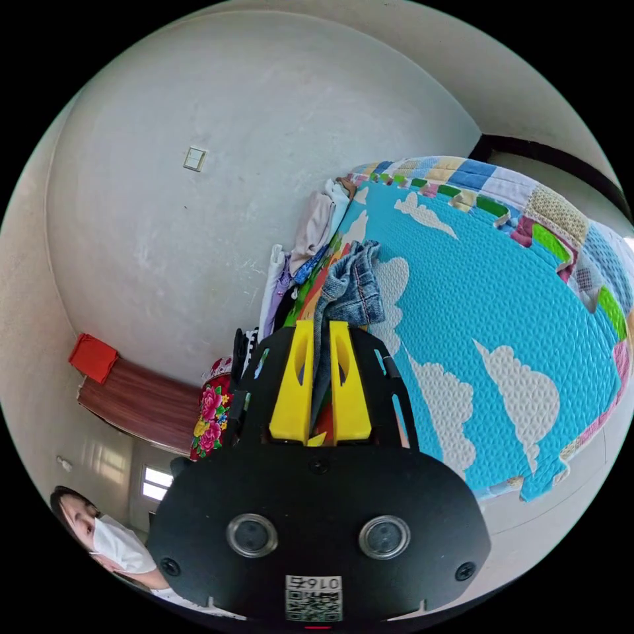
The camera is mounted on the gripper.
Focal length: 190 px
Camera distance of pixel <420, 285>?
A. 23 cm B. 13 cm C. 7 cm
A. 23 cm
How far away from the viewer does pixel <172, 446> sit?
A. 78 cm B. 122 cm
B. 122 cm
What is the Euclidean distance between pixel <436, 295> and pixel <172, 446>?
A. 227 cm B. 108 cm C. 479 cm D. 51 cm
A. 227 cm
What is the depth value of pixel <413, 398>?
A. 30 cm B. 19 cm
B. 19 cm
I need to know if pixel <189, 289> is closer than 46 cm to the camera.
A. No B. Yes
A. No
